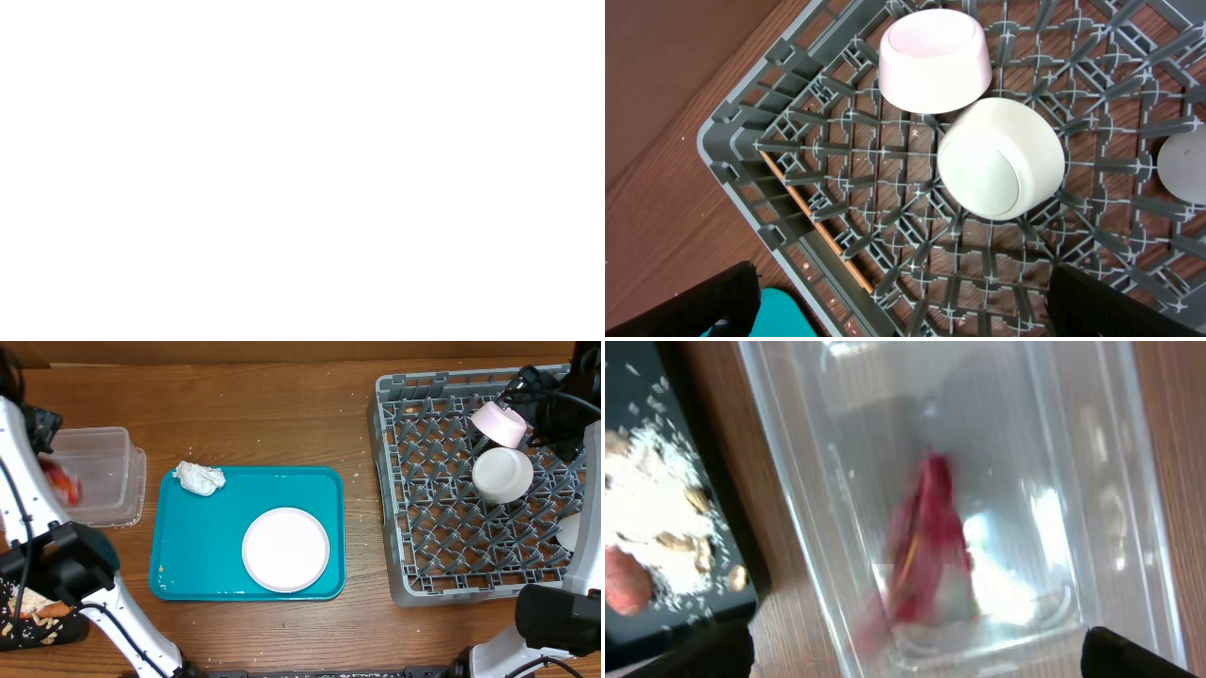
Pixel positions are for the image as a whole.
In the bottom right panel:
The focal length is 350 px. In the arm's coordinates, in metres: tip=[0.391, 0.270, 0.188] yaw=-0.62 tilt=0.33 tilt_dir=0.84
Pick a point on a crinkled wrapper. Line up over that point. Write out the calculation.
Crinkled wrapper: pixel (929, 553)
Going straight down, the gripper lands at: (909, 529)
Offset right in the image ≈ 0.017 m
Offset up in the image ≈ -0.021 m
Image right, in the arm's axes = (cos(yaw), sin(yaw)) = (cos(-0.62), sin(-0.62)) = (0.814, -0.581)
Image up, in the arm's axes = (-sin(yaw), cos(yaw)) = (0.581, 0.814)
Move = offset right × image right + offset up × image up = 0.017 × (0.814, -0.581) + (-0.021) × (0.581, 0.814) = (0.002, -0.027) m
Target = tip + move = (0.391, 0.270) + (0.002, -0.027) = (0.393, 0.243) m
Length of the move = √(0.002² + (-0.027)²) = 0.027 m
Lined up before moving (within 0.02 m)? 0.027 ≥ 0.02, so no
